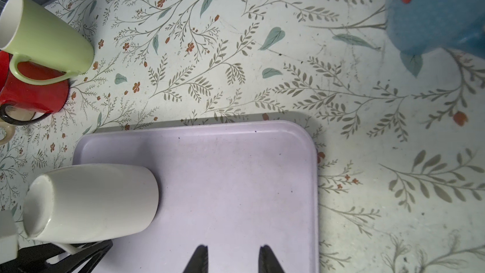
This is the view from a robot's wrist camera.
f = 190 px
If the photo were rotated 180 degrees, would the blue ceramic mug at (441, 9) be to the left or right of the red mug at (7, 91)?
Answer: Left
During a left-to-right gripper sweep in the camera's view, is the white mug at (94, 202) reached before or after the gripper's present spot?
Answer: Before
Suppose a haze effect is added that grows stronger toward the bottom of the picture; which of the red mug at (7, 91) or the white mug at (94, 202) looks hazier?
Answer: The white mug
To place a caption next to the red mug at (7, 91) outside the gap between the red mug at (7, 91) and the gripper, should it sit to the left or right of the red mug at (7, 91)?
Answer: Left
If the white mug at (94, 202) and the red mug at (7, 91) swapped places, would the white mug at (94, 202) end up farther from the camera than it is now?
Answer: Yes
